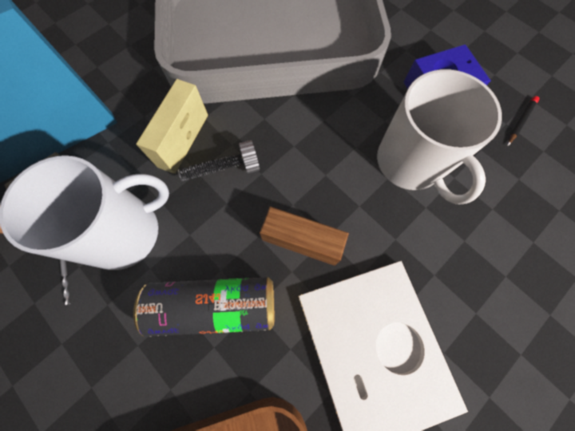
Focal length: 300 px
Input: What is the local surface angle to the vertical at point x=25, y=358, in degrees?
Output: About 90 deg
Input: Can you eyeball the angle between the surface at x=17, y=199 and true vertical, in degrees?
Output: About 0 deg
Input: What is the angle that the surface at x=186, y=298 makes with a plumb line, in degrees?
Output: About 72 deg
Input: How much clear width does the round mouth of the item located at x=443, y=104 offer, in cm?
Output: About 9 cm
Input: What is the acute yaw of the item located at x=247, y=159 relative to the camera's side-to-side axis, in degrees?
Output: About 17 deg
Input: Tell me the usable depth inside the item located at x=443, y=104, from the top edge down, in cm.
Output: About 10 cm
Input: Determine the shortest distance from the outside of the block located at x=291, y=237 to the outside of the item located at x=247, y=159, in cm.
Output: About 6 cm
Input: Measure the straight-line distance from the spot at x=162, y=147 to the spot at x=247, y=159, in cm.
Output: About 10 cm
